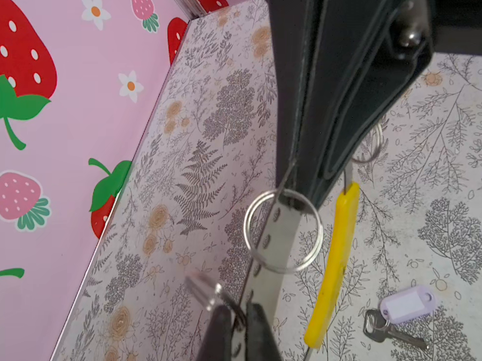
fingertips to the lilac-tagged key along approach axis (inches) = 5.5
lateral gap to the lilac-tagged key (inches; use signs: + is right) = +6.4
